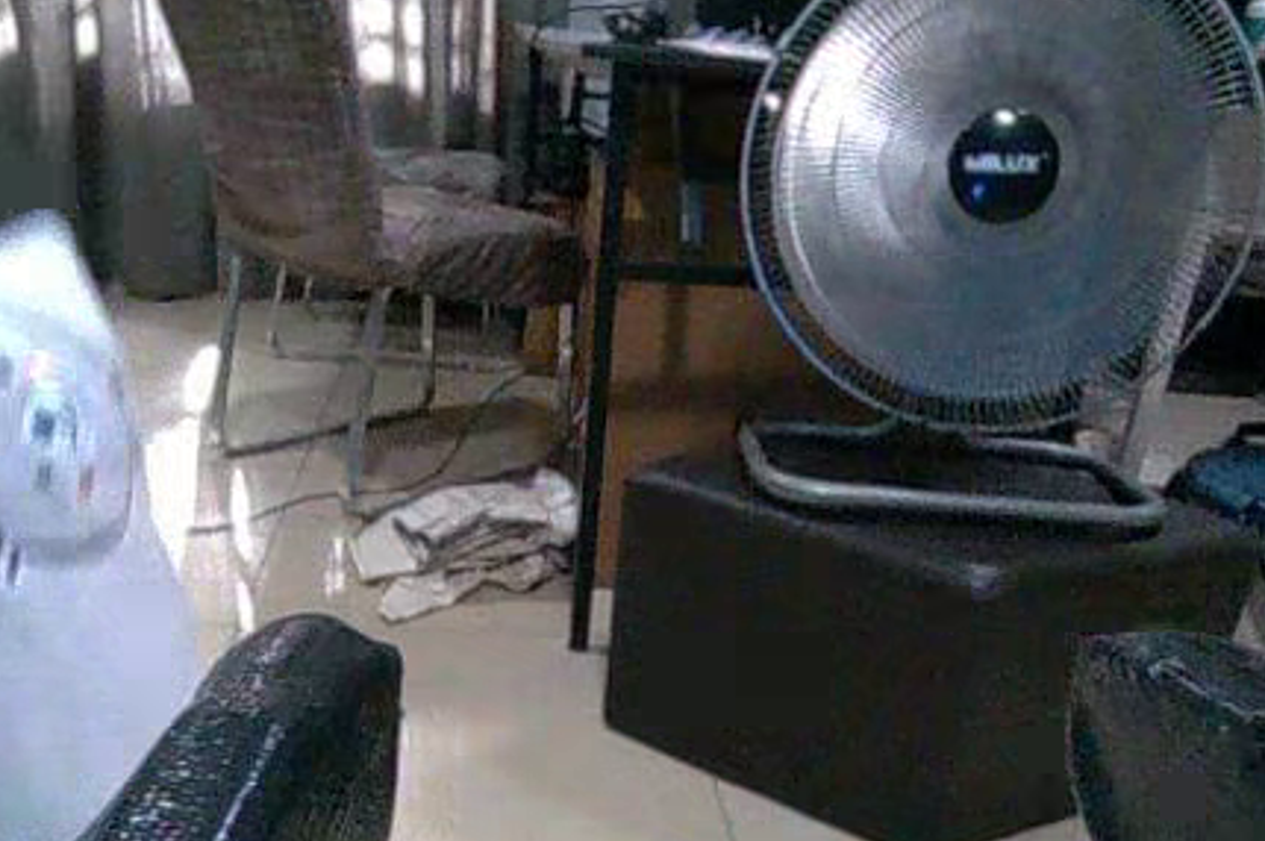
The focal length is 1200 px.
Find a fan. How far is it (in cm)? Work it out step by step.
Location: (1010, 192)
Edge pixels: (743, 192), (1253, 229)
Size in pixels = sqrt((1253 - 743)**2 + (229 - 192)**2) = 511 px
Physical size ~ 43.5 cm
Depth = focal length * physical size / size in pixels = 1200 * 43.5 / 511 = 102.2 cm
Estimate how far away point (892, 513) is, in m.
1.04
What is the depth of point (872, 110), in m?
1.03
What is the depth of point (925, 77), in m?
1.02
